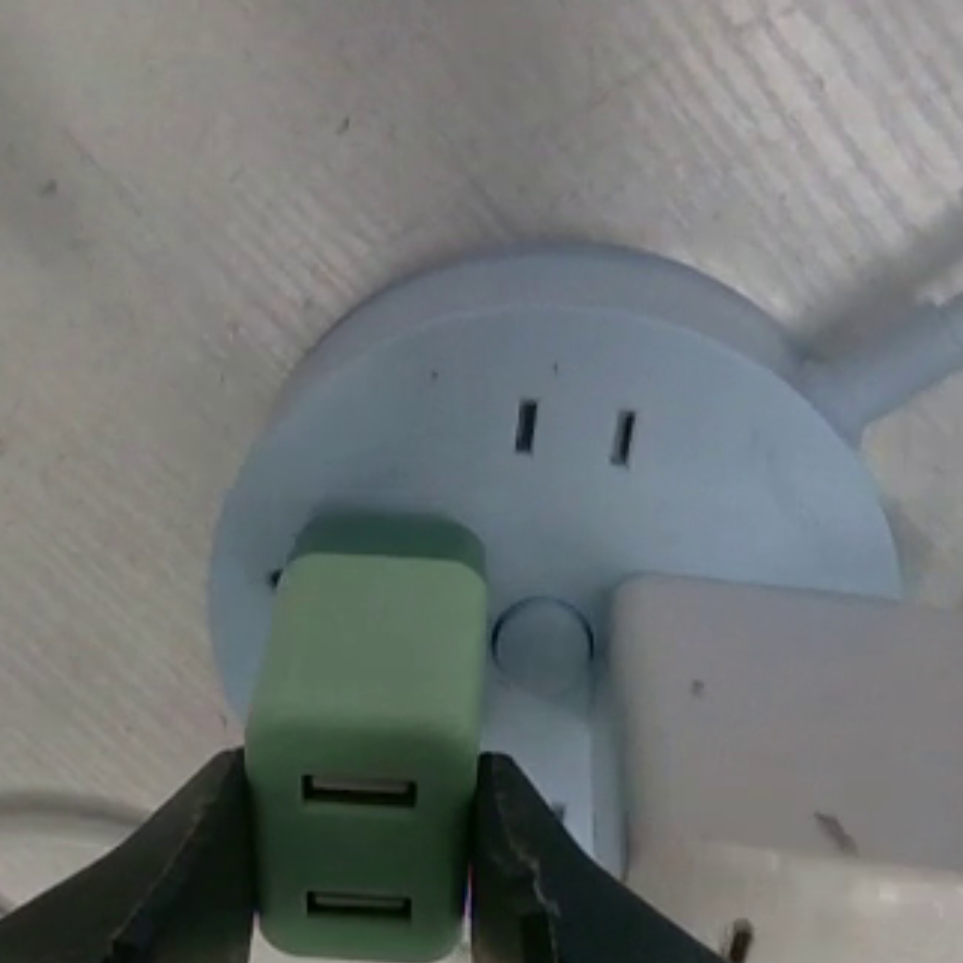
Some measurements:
<question>In a y-up frame laid over the photo, is the y component of the offset vector from the round pale-blue power socket located at (654, 398) toward the green USB plug located at (362, 737) negative or positive? Answer in JSON.</question>
<answer>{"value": "negative"}</answer>
<question>If a pointer landed on the round pale-blue power socket located at (654, 398) when it was meant for the green USB plug located at (362, 737), which direction would correct it, left or right? Answer in JSON.</question>
<answer>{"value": "left"}</answer>
<question>If x were measured leftward from the right edge, which of the round pale-blue power socket located at (654, 398) and the image centre would have the higher x, the centre or the object? Answer in JSON.</question>
<answer>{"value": "the centre"}</answer>
<question>If you swept your gaze across the photo from one side edge to the other, which edge, right or left, should you start from to reach the white adapter located at (863, 782) as early as possible? Answer in JSON.</question>
<answer>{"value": "right"}</answer>
<question>When shrinking the frame from the right edge only, which survives the crop longest, the green USB plug located at (362, 737) or the white adapter located at (863, 782)? Answer in JSON.</question>
<answer>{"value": "the green USB plug"}</answer>
